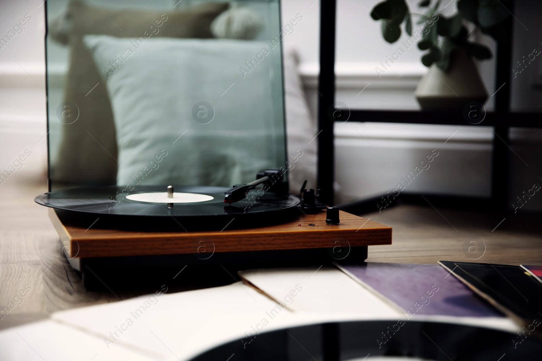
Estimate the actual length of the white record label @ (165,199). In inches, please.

Probably 4.2 in.

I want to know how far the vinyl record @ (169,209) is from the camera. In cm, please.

The camera is 76.2 cm from the vinyl record @ (169,209).

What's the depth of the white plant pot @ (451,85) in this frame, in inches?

54.6 in or so.

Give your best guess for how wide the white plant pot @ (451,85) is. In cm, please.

About 13.1 cm, judging by the image.

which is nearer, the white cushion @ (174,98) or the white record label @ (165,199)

The white record label is closer to the camera.

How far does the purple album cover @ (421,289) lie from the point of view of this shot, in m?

0.724 m from the camera.

